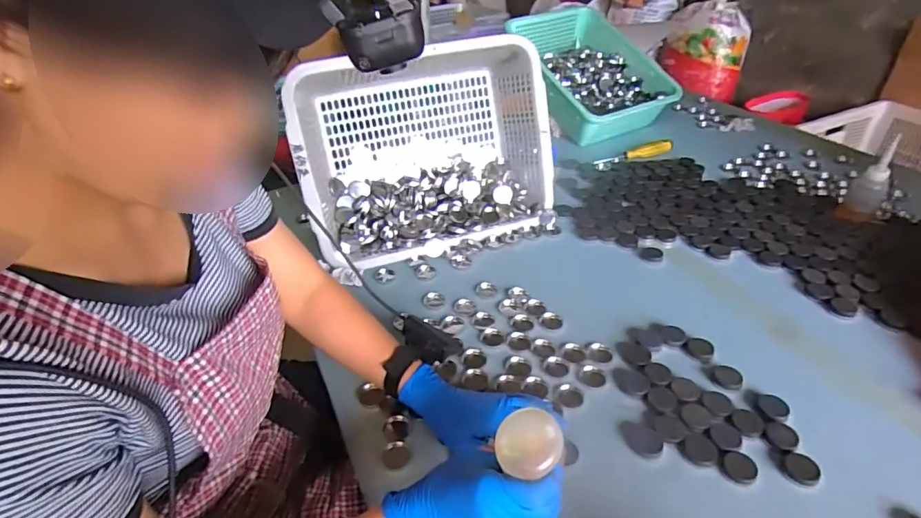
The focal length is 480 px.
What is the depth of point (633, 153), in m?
1.073
